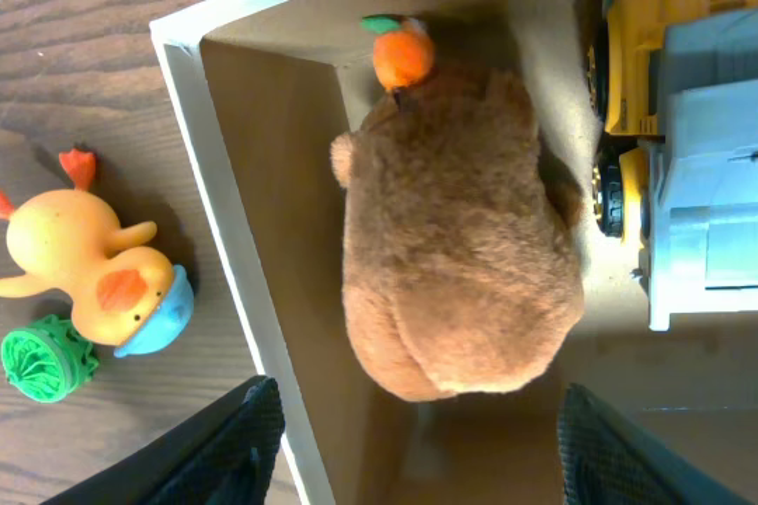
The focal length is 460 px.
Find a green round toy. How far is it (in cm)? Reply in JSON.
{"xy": [48, 358], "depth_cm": 27.4}
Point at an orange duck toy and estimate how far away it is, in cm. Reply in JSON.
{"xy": [79, 254], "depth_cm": 21.8}
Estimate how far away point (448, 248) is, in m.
0.12
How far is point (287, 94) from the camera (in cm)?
14.9
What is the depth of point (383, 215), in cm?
12.6
